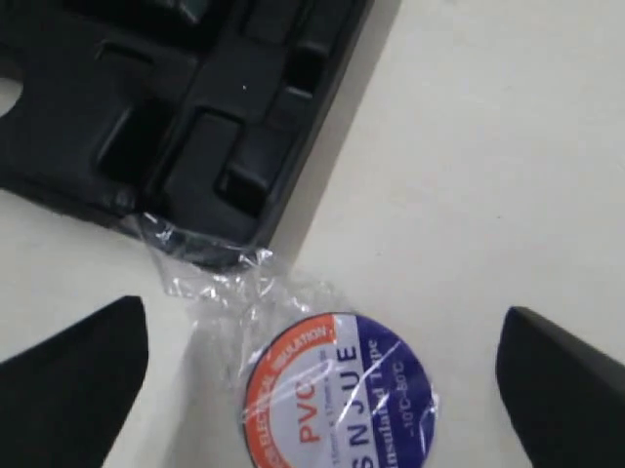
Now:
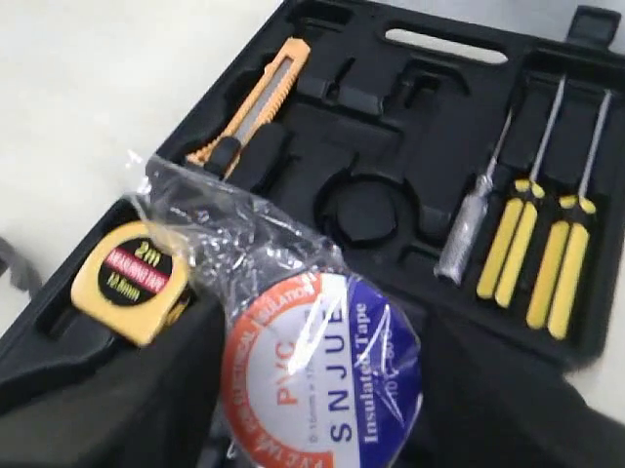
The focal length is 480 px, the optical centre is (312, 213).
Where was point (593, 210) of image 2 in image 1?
out of view
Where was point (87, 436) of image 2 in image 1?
on the gripper
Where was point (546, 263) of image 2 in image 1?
out of view
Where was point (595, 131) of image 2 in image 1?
out of view
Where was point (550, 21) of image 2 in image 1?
out of view
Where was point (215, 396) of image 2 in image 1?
on the gripper
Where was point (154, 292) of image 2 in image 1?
out of view
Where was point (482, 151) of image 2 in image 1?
out of view
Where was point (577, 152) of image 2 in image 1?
out of view
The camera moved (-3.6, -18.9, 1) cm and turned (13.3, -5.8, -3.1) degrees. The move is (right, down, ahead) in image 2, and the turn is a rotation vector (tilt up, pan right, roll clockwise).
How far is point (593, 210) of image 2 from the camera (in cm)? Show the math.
In image 1: out of view, so can't triangulate
Estimated depth ≈ 27.0 cm
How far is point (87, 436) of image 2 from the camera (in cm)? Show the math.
In image 1: it moves with the camera, so can't triangulate
Estimated depth ≈ 6.6 cm
